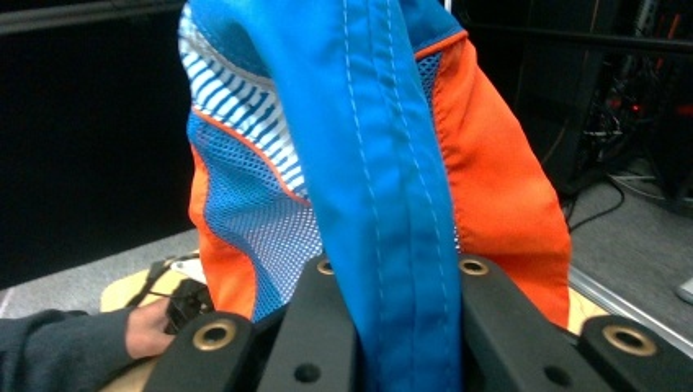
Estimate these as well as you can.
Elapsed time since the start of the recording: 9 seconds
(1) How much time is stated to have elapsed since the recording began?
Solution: The stated elapsed time is 9 seconds.
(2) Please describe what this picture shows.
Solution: The picture shows a blue and orange fabric item with mesh and striped sections held between the dark jaws of a gripper, with a carpeted floor and dark equipment in the background.
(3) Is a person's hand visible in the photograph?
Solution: Yes, a person's hand is visible at the lower left.
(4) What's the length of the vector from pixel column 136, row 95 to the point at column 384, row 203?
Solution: 50 in.
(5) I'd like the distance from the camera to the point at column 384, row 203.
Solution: 3 in.
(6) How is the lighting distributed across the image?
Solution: The foreground is well lit, while much of the background is quite dark.
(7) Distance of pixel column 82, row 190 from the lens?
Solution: 47 in.
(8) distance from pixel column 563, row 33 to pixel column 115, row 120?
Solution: 55 in.
